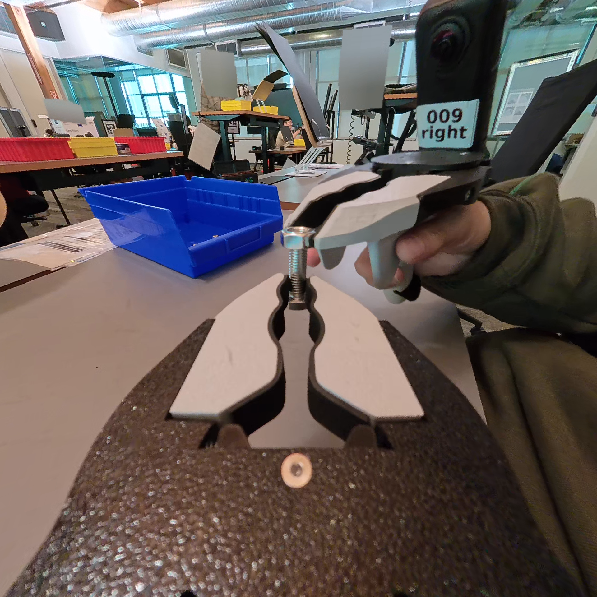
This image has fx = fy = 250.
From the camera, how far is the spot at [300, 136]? It's 4.949 metres away.
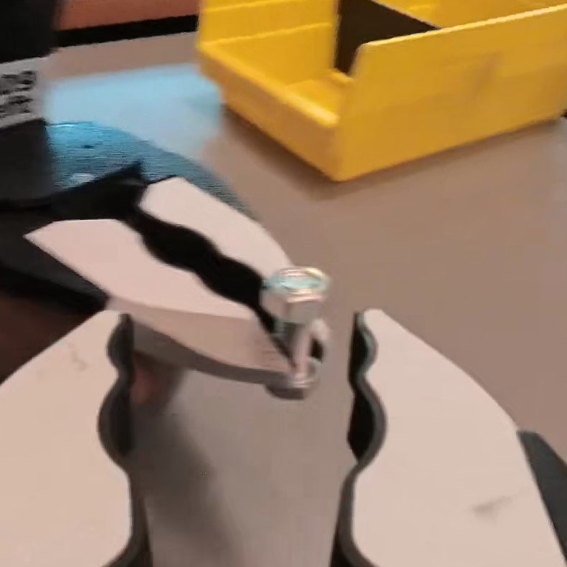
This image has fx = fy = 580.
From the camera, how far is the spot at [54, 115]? It's 0.540 metres away.
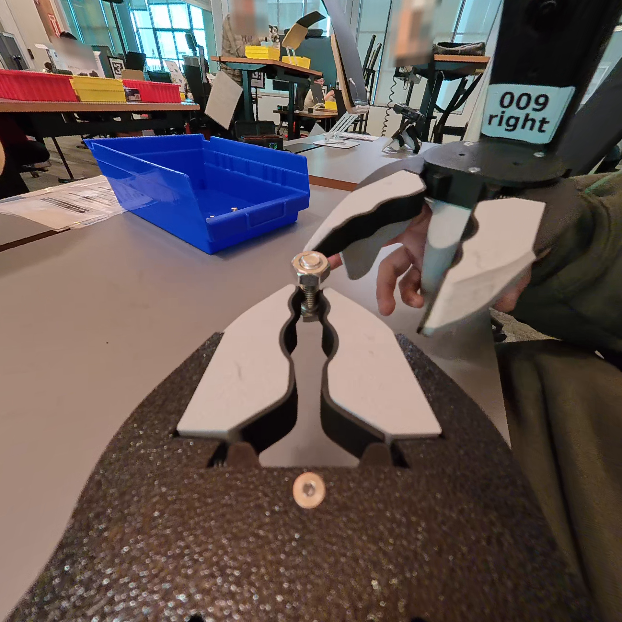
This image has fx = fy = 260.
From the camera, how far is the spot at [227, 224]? It's 0.339 metres away.
